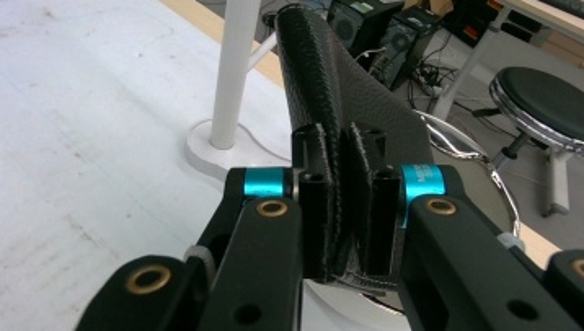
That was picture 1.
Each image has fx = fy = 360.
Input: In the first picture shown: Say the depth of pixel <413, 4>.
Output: 186 cm.
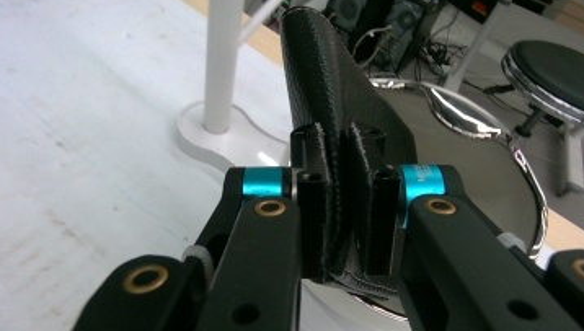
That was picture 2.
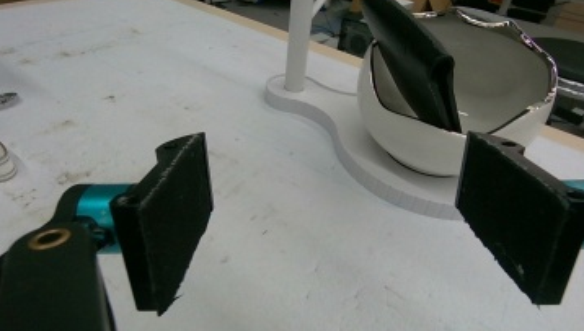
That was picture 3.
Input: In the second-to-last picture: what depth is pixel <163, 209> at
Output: 24 cm.
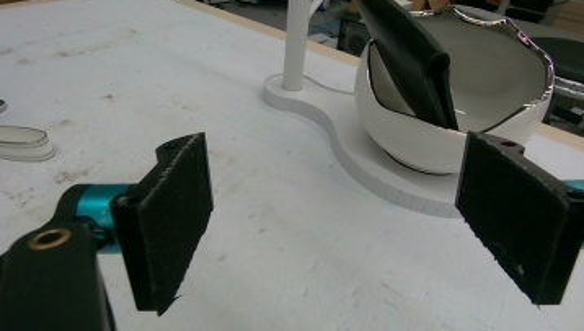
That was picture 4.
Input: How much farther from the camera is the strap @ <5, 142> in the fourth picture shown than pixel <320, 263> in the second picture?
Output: 19 cm.
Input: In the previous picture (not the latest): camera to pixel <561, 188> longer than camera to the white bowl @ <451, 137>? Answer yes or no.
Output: No.
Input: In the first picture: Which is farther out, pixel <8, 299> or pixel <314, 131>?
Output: Pixel <8, 299>.
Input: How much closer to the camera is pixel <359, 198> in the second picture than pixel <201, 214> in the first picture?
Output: 17 cm.
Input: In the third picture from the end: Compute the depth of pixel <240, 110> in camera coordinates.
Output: 30 cm.
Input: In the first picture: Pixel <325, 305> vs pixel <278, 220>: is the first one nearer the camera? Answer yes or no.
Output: No.
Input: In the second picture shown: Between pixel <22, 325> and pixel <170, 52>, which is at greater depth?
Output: Pixel <170, 52>.
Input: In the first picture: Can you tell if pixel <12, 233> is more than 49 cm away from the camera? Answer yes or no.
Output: No.
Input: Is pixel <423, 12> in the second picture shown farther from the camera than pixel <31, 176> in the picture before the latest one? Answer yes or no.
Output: Yes.
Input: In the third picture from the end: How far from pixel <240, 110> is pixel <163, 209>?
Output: 11 cm.
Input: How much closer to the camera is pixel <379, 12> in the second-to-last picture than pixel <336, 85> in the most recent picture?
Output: 18 cm.
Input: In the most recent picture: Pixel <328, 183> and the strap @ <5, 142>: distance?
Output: 25 cm.
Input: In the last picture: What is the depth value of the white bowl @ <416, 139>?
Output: 23 cm.
